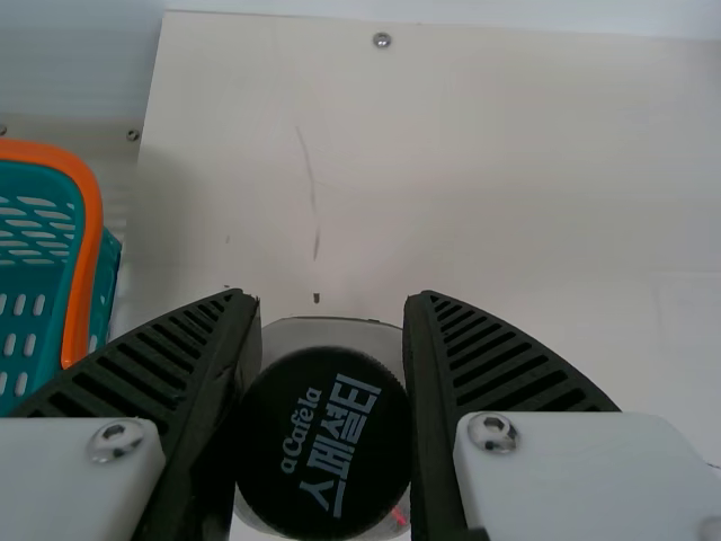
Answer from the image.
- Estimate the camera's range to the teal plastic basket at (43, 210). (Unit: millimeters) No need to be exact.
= 302
